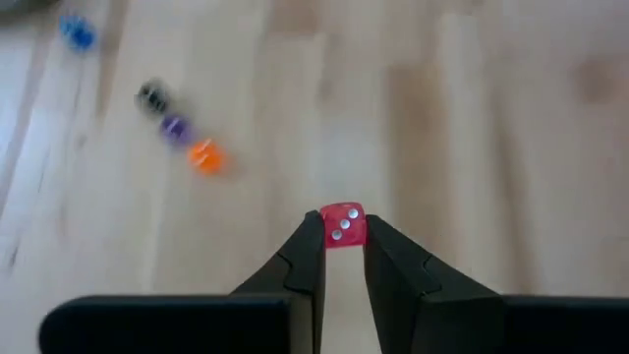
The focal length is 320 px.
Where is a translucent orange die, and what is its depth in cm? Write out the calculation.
Position in the image: (206, 156)
Edges: (194, 145), (219, 170)
Apparent size = sqrt((219 - 194)^2 + (170 - 145)^2) = 35 px
Physical size ≈ 2.1 cm
Distance = focal length * physical size / apparent size = 320 * 2.1 / 35 = 19.2 cm
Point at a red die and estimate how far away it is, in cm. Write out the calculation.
Position in the image: (341, 214)
Edges: (341, 202), (347, 246)
Apparent size = sqrt((347 - 341)^2 + (246 - 202)^2) = 44 px
Physical size ≈ 1.3 cm
Distance = focal length * physical size / apparent size = 320 * 1.3 / 44 = 9.5 cm
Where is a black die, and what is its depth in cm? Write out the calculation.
Position in the image: (153, 99)
Edges: (145, 83), (161, 114)
Apparent size = sqrt((161 - 145)^2 + (114 - 83)^2) = 35 px
Physical size ≈ 2.2 cm
Distance = focal length * physical size / apparent size = 320 * 2.2 / 35 = 20.1 cm
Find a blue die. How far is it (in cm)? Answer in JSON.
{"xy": [77, 29], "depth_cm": 20.0}
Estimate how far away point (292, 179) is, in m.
0.19
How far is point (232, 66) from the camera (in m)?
0.21
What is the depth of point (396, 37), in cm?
22.4
